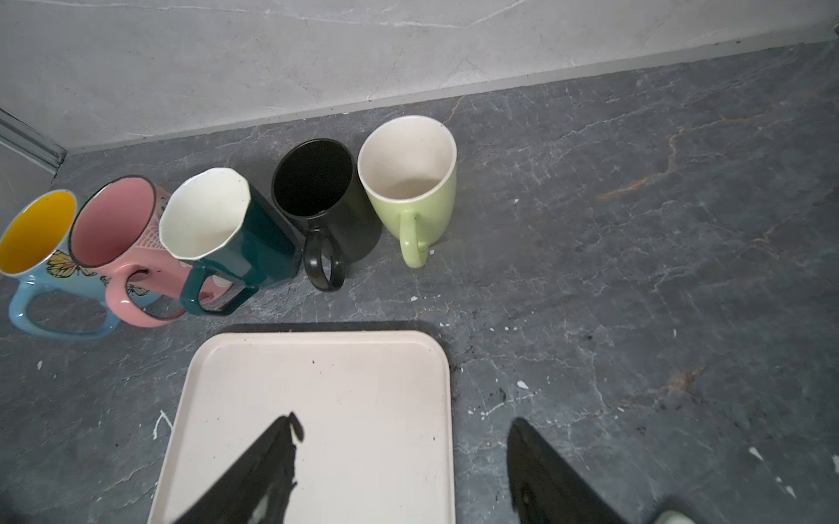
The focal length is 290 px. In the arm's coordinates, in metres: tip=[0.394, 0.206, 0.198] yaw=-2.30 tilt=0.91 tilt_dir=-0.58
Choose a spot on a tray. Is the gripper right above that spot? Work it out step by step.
Tray: pixel (362, 384)
Going straight down, the gripper lands at: (437, 414)
Gap right in the picture ≈ -0.069 m
Gap up in the picture ≈ 0.025 m
Picture right, in the arm's axes = (cos(yaw), sin(yaw)) = (cos(-2.30), sin(-2.30)) = (-0.666, -0.746)
Picture up, in the arm's axes = (-sin(yaw), cos(yaw)) = (0.746, -0.666)
Move = gap right × picture right + gap up × picture up = -0.069 × (-0.666, -0.746) + 0.025 × (0.746, -0.666) = (0.065, 0.035) m
Target = tip + move = (0.394, 0.206) + (0.065, 0.035) = (0.459, 0.241) m
Length of the move = √(0.065² + 0.035²) = 0.074 m
Lined up (within 0.02 m)? 0.074 ≥ 0.02, so no
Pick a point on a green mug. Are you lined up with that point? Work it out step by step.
Green mug: pixel (205, 232)
Going straight down, the gripper lands at: (437, 414)
Gap right in the picture ≈ -0.201 m
Gap up in the picture ≈ 0.148 m
Picture right, in the arm's axes = (cos(yaw), sin(yaw)) = (cos(-2.30), sin(-2.30)) = (-0.666, -0.746)
Picture up, in the arm's axes = (-sin(yaw), cos(yaw)) = (0.746, -0.666)
Move = gap right × picture right + gap up × picture up = -0.201 × (-0.666, -0.746) + 0.148 × (0.746, -0.666) = (0.244, 0.051) m
Target = tip + move = (0.394, 0.206) + (0.244, 0.051) = (0.638, 0.257) m
Length of the move = √(0.244² + 0.051²) = 0.249 m
Lined up (within 0.02 m)? 0.249 ≥ 0.02, so no
